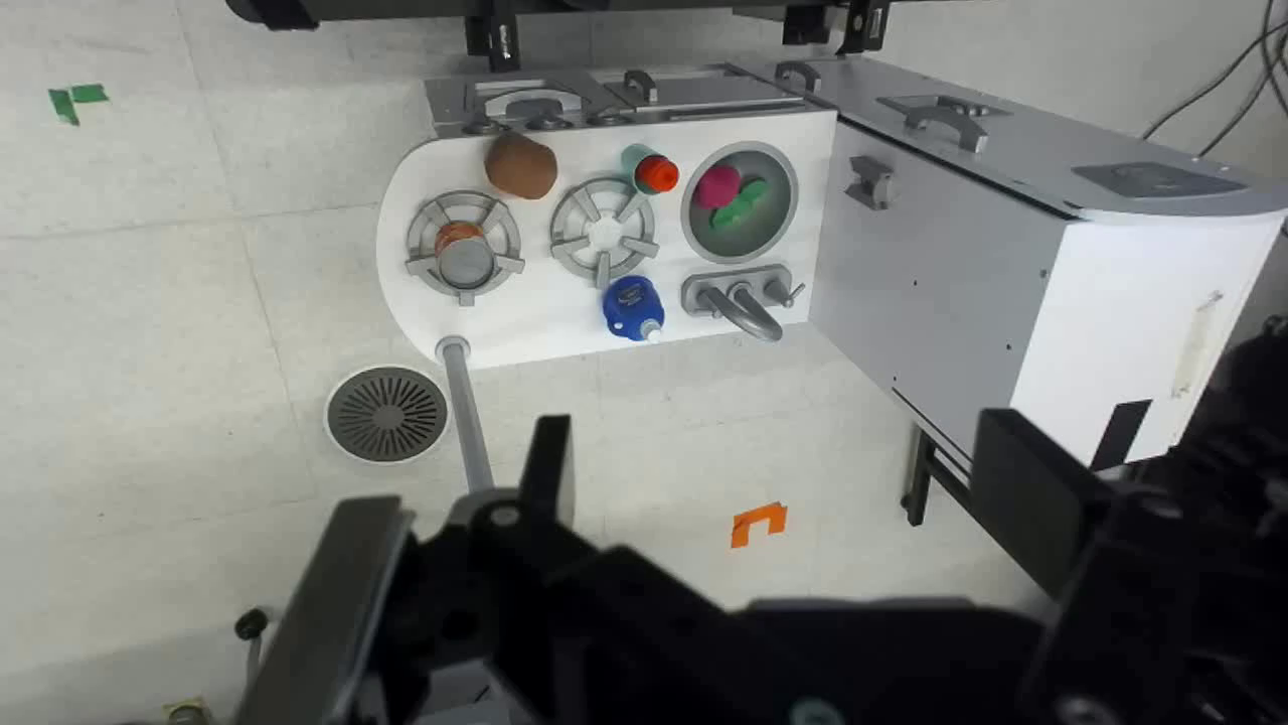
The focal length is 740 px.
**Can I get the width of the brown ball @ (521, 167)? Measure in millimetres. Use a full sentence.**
Measured across, the brown ball @ (521, 167) comes to 80 millimetres.

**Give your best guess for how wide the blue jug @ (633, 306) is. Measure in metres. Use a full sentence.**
The blue jug @ (633, 306) measures 0.076 metres across.

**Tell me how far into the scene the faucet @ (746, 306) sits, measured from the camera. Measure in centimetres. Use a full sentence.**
The z-distance from the camera to the faucet @ (746, 306) is 99.4 centimetres.

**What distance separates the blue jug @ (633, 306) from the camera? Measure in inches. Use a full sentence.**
From the viewpoint of this photo, the blue jug @ (633, 306) is 37.7 inches away.

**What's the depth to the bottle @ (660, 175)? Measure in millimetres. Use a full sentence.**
The depth of the bottle @ (660, 175) is 871 millimetres.

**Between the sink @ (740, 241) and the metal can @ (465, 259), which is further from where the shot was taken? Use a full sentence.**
Looking at the metal can @ (465, 259) and the sink @ (740, 241), the one further back is the sink.

